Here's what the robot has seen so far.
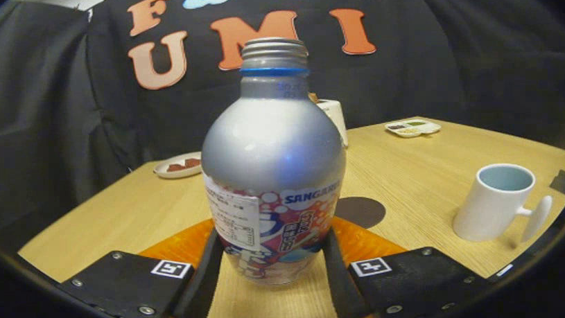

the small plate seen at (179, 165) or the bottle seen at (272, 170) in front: the bottle
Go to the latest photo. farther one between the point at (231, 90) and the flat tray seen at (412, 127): the point at (231, 90)
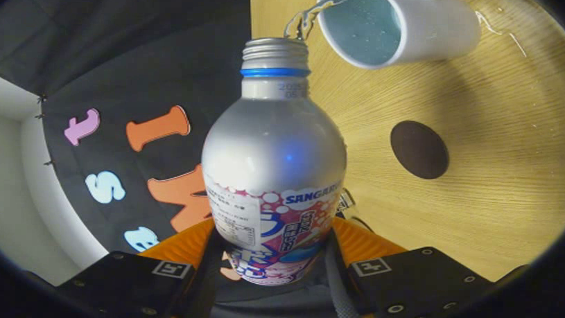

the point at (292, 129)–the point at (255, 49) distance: 0.04 m
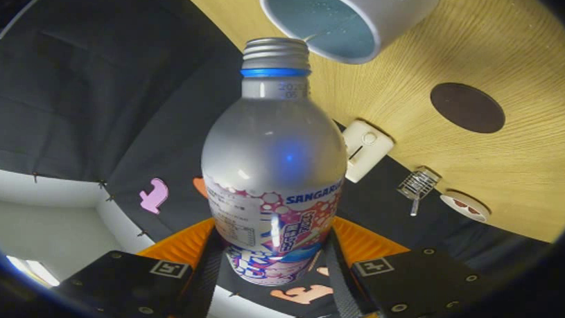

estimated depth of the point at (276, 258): 0.10 m
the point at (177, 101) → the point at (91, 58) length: 0.43 m
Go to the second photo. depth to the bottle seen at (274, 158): 0.08 m
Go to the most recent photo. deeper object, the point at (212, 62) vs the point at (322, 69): the point at (212, 62)
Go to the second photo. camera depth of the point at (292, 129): 0.08 m
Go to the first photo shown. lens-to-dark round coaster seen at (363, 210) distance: 0.26 m
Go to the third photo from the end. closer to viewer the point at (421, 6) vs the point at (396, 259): the point at (396, 259)
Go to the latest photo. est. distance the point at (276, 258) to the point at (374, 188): 0.67 m
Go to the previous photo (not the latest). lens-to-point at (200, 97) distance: 0.68 m
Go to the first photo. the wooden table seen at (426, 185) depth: 0.27 m
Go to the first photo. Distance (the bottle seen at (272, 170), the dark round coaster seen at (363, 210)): 0.22 m
